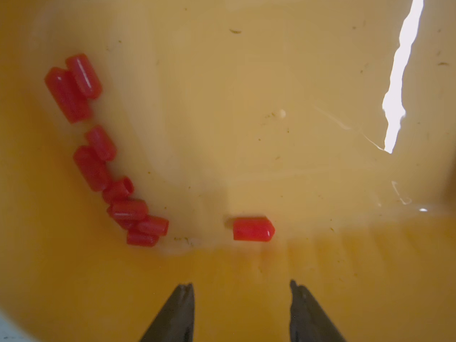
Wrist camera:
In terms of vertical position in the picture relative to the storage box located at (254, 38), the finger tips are further down.
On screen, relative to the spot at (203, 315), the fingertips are higher.
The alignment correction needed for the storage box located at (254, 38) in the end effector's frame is 9 millimetres right and 83 millimetres up.
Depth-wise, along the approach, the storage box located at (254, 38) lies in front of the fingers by 48 millimetres.
